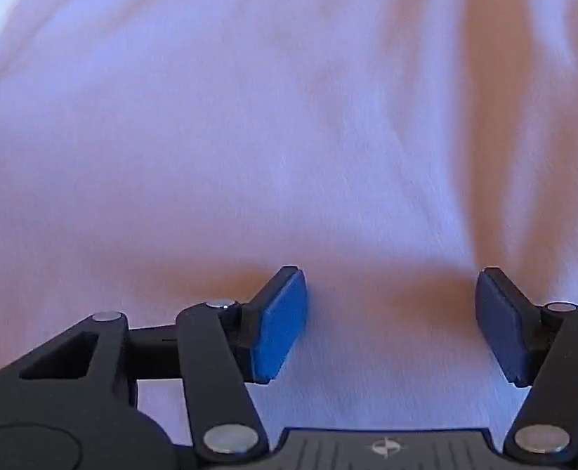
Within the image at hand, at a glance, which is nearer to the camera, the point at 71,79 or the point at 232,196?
the point at 232,196

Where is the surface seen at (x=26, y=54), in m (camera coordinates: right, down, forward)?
(-0.152, -0.093, 0.256)

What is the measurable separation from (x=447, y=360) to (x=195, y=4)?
0.669 feet

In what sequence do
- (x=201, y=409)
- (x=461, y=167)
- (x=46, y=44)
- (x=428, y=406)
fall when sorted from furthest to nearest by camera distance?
(x=46, y=44) → (x=461, y=167) → (x=428, y=406) → (x=201, y=409)

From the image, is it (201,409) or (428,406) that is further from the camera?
(428,406)

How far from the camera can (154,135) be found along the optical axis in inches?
8.34

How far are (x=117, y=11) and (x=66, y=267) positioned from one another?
5.62 inches

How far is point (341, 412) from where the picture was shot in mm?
158

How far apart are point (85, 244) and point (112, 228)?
0.013 m

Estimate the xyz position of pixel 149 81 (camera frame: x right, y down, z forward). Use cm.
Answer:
(-6.5, -6.7, 22.6)

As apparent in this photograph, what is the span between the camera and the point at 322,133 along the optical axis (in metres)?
0.197

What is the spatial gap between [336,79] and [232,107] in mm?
44

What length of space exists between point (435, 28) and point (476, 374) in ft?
0.479

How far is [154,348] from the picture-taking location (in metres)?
0.088

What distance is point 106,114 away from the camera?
222 mm

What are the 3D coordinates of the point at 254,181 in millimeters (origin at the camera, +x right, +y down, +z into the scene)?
(-13, -20, 194)

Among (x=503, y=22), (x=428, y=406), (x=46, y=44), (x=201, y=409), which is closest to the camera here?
(x=201, y=409)

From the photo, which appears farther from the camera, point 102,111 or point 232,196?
point 102,111

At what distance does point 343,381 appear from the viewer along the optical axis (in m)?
0.162

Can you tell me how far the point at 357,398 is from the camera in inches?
6.28

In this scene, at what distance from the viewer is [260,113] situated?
0.207 meters

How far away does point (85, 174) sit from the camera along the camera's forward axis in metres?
0.211

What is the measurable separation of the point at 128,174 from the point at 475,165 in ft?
0.443
